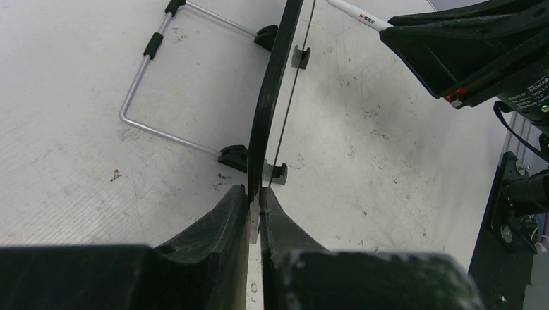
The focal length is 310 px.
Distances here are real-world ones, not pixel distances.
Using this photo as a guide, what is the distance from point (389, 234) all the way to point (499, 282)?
0.236 m

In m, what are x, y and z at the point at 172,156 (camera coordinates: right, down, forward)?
(-0.095, 0.001, 0.281)

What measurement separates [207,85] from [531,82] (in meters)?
0.283

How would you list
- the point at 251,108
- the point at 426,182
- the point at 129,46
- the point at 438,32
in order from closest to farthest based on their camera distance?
the point at 438,32, the point at 129,46, the point at 251,108, the point at 426,182

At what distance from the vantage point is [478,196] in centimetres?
51.3

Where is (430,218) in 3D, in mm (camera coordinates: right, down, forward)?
(221, 90, 438)

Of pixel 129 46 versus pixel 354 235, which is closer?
pixel 129 46

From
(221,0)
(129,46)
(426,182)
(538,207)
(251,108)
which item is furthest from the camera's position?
(538,207)

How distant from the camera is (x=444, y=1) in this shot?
671mm

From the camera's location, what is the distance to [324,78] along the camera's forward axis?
0.410 metres

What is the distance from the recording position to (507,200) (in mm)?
535

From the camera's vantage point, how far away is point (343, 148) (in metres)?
0.392

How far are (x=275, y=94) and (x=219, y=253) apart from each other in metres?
0.052

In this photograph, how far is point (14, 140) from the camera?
0.224 m

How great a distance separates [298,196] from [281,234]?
0.833 ft

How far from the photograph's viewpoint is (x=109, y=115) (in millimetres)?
263

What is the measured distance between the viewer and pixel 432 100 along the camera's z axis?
1.730 feet

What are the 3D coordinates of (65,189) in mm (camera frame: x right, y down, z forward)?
(-164, 27, 232)

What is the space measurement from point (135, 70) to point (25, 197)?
5.58 inches

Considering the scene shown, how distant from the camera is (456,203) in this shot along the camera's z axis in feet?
1.570

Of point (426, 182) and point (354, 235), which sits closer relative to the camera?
point (354, 235)

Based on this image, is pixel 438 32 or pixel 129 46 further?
pixel 129 46

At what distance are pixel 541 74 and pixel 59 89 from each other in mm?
385
